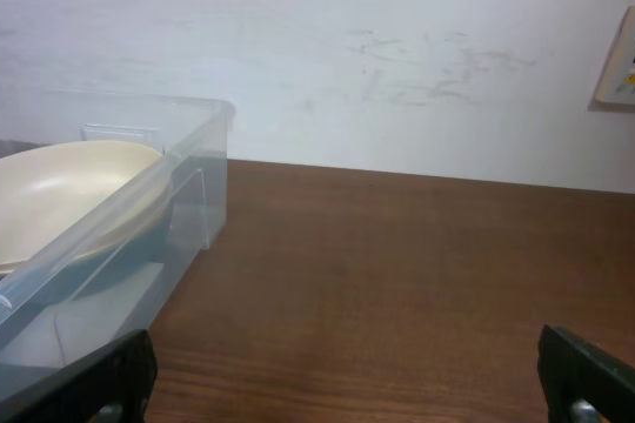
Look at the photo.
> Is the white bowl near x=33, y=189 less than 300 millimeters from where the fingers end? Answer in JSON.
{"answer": false}
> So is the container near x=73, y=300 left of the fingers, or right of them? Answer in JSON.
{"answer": "left"}
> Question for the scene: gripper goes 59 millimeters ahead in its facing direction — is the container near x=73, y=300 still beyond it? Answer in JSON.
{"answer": true}
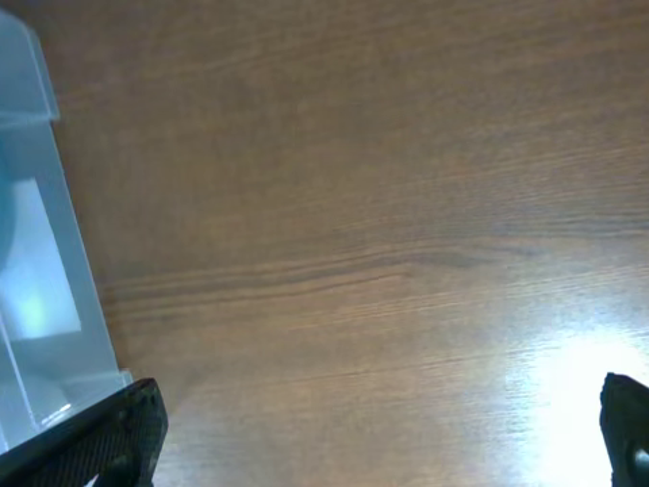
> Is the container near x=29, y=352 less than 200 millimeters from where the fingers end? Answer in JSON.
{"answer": false}
